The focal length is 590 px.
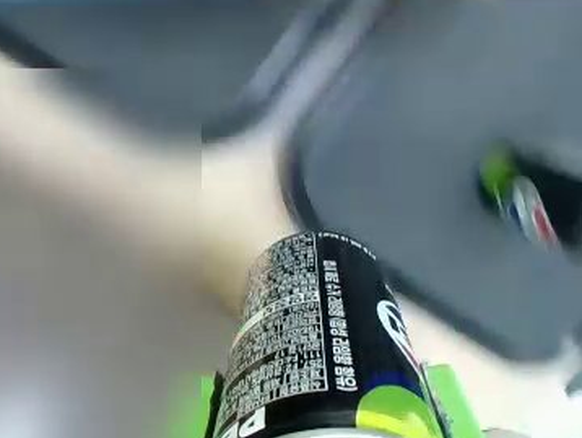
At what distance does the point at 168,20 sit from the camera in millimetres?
289

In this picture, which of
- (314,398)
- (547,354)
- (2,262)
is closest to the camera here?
(314,398)

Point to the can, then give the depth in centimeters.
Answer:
[312,315], 13.9 centimeters

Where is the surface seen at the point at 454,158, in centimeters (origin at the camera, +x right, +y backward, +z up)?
(9.5, -33.2, 3.5)

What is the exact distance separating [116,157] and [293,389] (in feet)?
0.739

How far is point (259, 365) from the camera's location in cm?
12.7

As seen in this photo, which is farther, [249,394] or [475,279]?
[475,279]

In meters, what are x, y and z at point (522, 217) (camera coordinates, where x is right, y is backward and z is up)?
(0.119, -0.287, 0.001)

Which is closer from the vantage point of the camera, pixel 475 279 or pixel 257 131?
pixel 257 131

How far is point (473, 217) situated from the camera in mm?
344

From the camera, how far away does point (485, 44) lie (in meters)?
0.317

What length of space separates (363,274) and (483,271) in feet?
0.730

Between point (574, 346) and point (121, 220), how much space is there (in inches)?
12.55

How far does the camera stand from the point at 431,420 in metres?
0.111

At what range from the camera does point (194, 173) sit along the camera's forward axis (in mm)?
315

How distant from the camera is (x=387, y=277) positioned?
34.6 centimetres

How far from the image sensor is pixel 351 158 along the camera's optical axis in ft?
1.060

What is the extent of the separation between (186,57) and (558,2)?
222 mm
